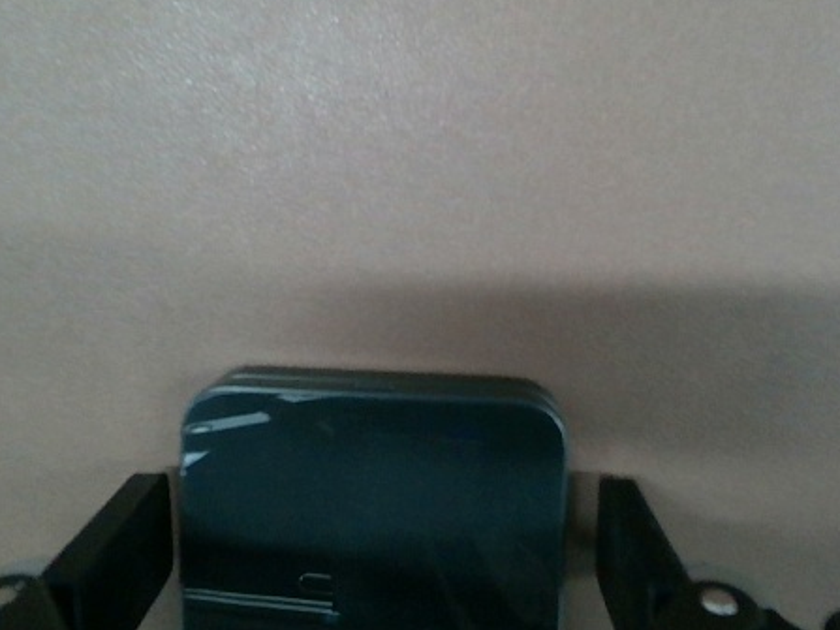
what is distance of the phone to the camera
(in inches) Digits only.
5.5
